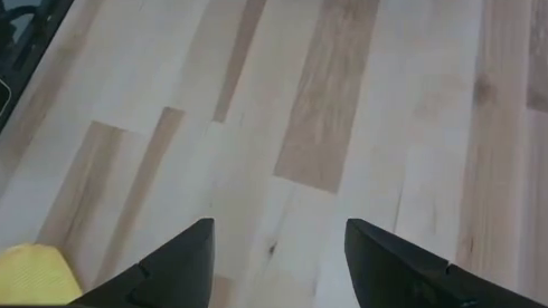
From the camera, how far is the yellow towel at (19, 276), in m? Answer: approx. 0.197 m
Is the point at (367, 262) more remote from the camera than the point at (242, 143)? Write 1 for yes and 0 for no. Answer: 0
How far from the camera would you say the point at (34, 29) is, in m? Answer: approx. 0.258 m
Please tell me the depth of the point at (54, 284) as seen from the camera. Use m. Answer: approx. 0.200 m
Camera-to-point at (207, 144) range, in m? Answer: approx. 0.251 m
